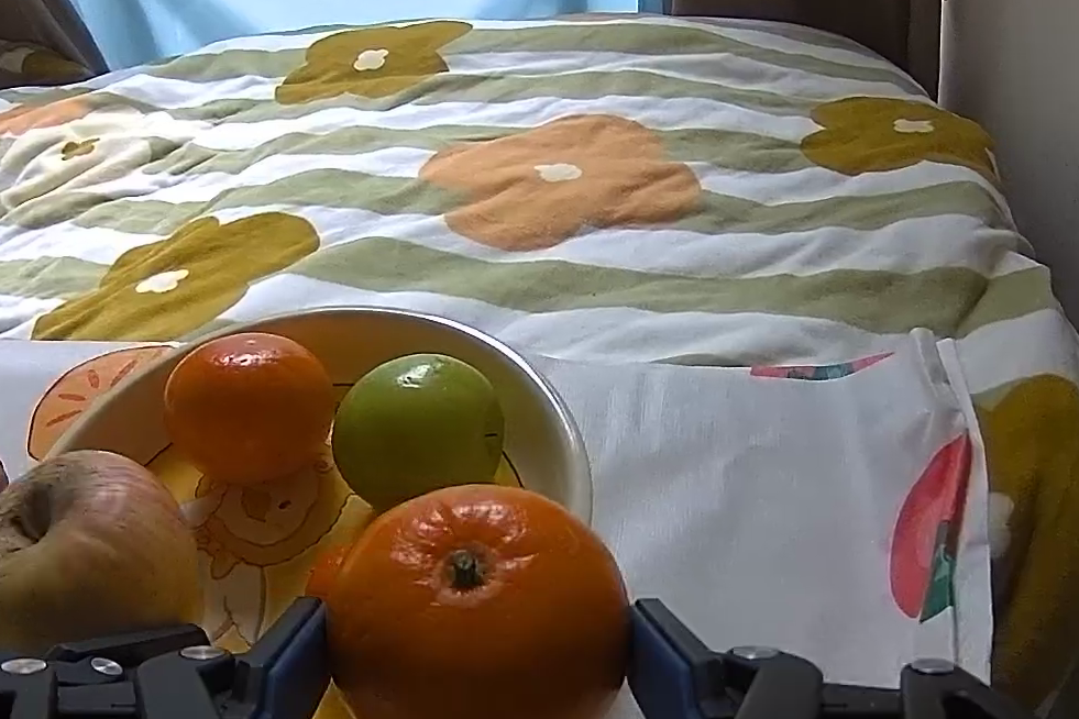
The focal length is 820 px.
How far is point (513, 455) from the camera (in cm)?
27.9
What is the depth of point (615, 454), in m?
0.298
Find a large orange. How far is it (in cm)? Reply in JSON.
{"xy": [480, 646], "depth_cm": 11.8}
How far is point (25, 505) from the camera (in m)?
0.193
